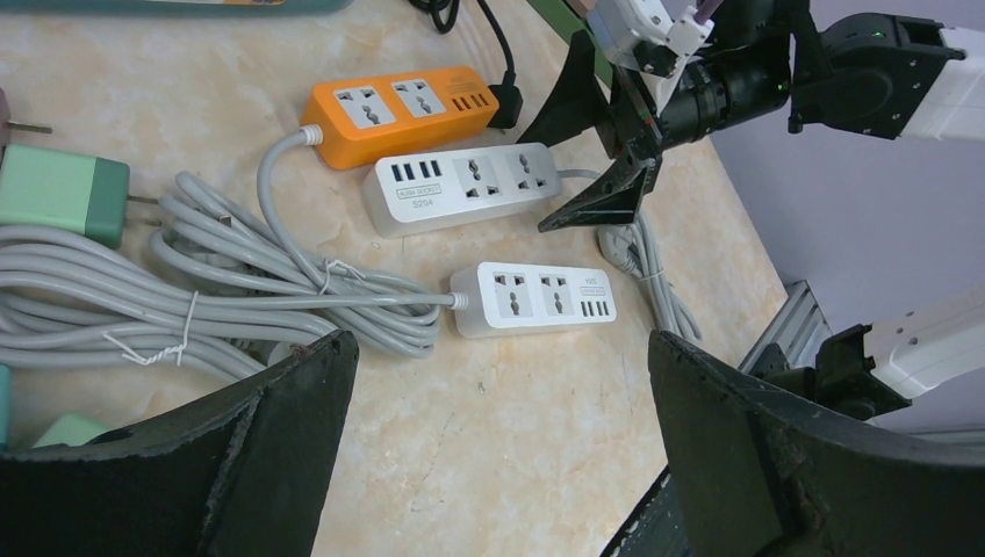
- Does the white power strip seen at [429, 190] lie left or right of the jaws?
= left
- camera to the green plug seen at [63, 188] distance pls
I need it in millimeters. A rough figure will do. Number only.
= 229
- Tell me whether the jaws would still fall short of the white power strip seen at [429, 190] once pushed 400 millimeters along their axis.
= no
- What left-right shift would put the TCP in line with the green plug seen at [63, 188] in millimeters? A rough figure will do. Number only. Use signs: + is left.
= 202
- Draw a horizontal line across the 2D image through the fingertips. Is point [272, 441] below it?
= yes
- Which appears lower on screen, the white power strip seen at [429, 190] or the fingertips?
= the fingertips
